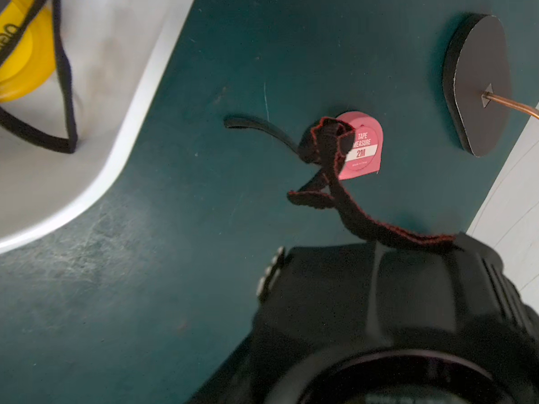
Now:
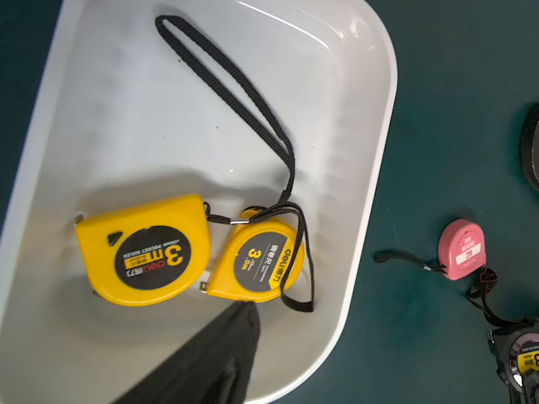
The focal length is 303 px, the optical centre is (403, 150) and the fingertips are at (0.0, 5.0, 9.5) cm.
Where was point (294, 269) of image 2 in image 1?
[20, 65]
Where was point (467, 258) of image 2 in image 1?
[357, 157]
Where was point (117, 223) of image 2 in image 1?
out of view
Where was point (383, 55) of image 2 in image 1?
out of view
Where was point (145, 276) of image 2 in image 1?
out of view
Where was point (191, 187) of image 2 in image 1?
out of view
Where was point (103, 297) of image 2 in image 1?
out of view
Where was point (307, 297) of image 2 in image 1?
[61, 131]
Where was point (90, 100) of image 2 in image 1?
out of view
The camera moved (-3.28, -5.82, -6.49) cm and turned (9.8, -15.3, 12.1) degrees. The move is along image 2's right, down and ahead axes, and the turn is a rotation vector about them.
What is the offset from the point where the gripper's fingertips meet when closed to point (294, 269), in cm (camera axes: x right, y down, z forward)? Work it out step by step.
Match in image 1: (20, 65)
Lens distortion: small
Without the rotation = (20, 65) rotated by (-9.8, 15.3, -12.1) degrees = (180, 186)
Parallax in x = 180 - 294 = -114 px
Pixels from centre = 180 - 403 = -223 px
Depth = (focal length * move right - pixels from centre * move ahead) / parallax = (303 * (-3.28) - (-223) * (-6.49)) / (-114) = (-993.84 - 1447.27) / (-114) = -2441.11 / (-114) = 21.4 cm
Right of the camera ~ -7.7 cm
Down from the camera ~ 7.9 cm
From the fingertips = (right, down, depth) - fingertips = (-7.7, 7.9, 21.4) - (0.0, 5.0, 9.5) = (-7.7, 2.9, 11.9) cm
Would closing now pinch that exact spot? no
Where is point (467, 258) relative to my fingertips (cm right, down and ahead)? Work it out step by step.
Match in image 1: (357, 157)
Lens distortion: small, but non-square pixels can throw off triangulation
Depth by eye ~ 33.7 cm
Right of the camera ~ 7.1 cm
Down from the camera ~ 11.3 cm
From the fingertips = (right, down, depth) - fingertips = (7.1, 11.3, 33.7) - (0.0, 5.0, 9.5) = (7.1, 6.3, 24.2) cm
Would closing now pinch that exact spot? no
